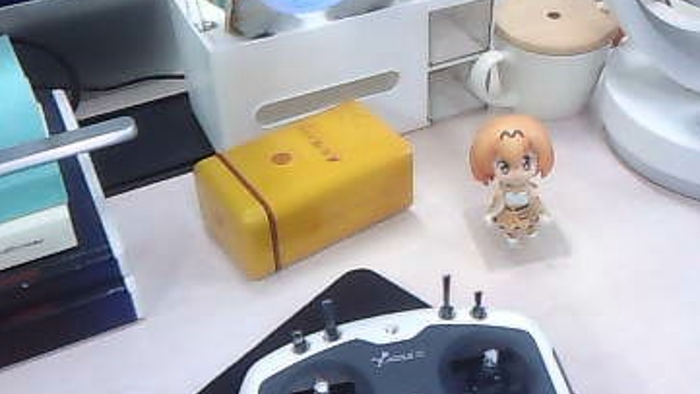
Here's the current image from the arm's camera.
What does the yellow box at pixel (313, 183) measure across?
9.0 cm.
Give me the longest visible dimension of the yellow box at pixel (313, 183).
15.0 cm.
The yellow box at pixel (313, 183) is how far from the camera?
59.4 cm.
